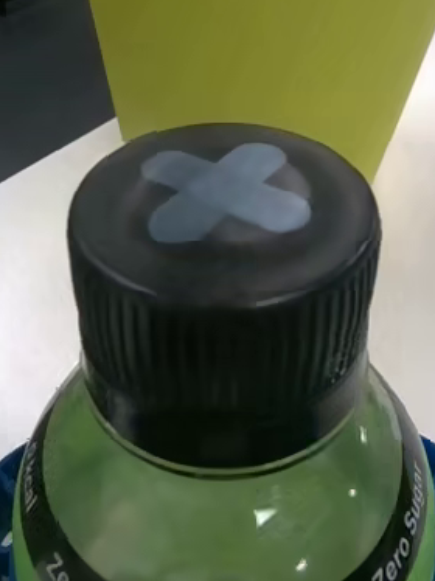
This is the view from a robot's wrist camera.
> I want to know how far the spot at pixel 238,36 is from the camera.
about 0.233 meters
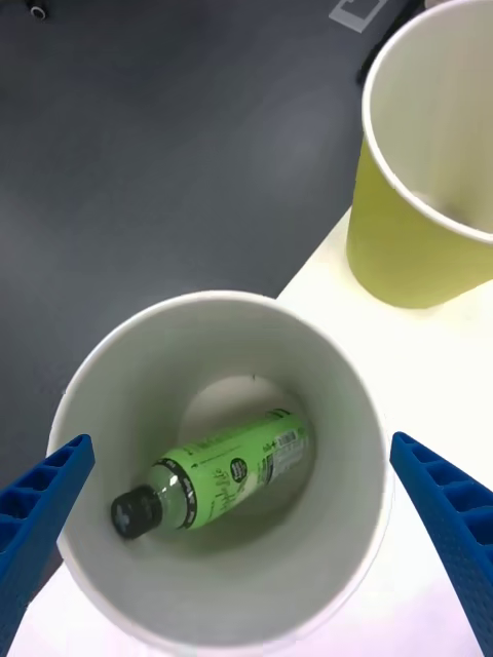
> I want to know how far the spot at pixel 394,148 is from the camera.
about 0.422 meters
